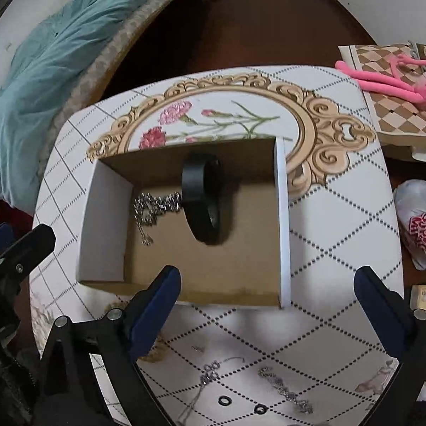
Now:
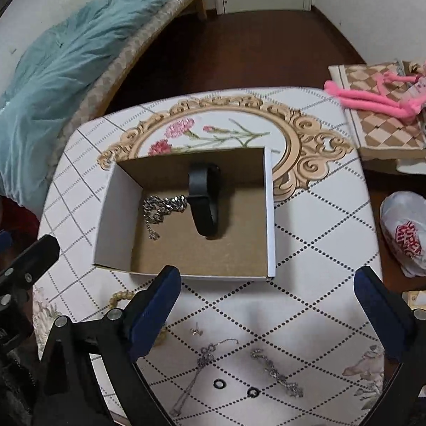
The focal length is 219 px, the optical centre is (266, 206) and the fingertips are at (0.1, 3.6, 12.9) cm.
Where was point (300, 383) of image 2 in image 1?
[310, 400]
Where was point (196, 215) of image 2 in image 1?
[192, 218]
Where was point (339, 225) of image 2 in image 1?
[361, 229]
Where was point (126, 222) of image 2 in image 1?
[115, 225]
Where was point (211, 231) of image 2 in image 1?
[212, 236]
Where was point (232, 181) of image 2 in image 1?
[236, 175]
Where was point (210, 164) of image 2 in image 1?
[209, 156]
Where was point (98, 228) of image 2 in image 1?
[82, 236]
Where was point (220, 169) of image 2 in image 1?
[220, 163]
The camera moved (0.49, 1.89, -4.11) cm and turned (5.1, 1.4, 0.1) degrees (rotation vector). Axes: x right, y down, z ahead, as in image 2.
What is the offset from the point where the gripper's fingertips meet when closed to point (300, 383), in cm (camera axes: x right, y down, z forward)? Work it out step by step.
Match in image 1: (310, 400)
Lens distortion: too large to triangulate
Depth by eye ~ 17.8 cm
Right of the camera ~ 3.6 cm
Down from the camera ~ 19.2 cm
Offset = (right, down, depth) - fingertips = (3.6, 19.2, 17.8) - (0.1, 3.6, 12.9) = (3.5, 15.6, 4.9) cm
Between the fingers? no
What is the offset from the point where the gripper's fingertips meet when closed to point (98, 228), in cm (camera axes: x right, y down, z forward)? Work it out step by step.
Match in image 1: (82, 236)
Lens distortion: too large to triangulate
Depth by eye ~ 17.4 cm
Right of the camera ~ -17.1 cm
Down from the camera ~ 2.3 cm
Offset = (right, down, depth) - fingertips = (-17.1, 2.3, 17.4) - (0.1, 3.6, 12.9) = (-17.2, -1.3, 4.5) cm
Between the fingers? no
